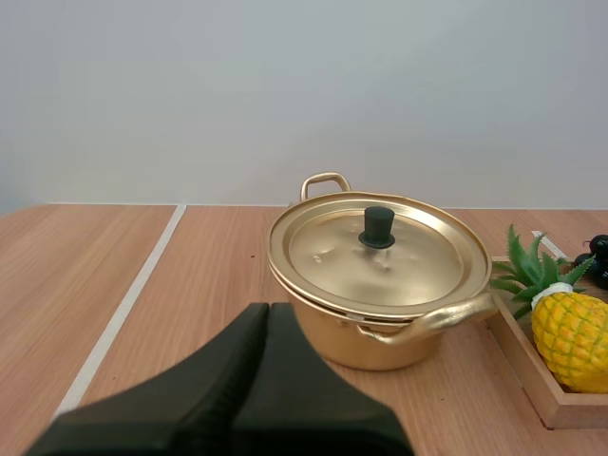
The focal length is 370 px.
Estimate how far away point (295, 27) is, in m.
0.388
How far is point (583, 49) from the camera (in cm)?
40.5
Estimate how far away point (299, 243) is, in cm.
29.5
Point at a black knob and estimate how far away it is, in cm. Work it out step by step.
Location: (378, 228)
Endpoints: (376, 206), (376, 248)
Span in pixels = 248 - 206 = 42 px
Physical span ≈ 3.2 cm
Depth = focal length × physical span / span in pixels = 370 × 3.2 / 42 = 28.2 cm
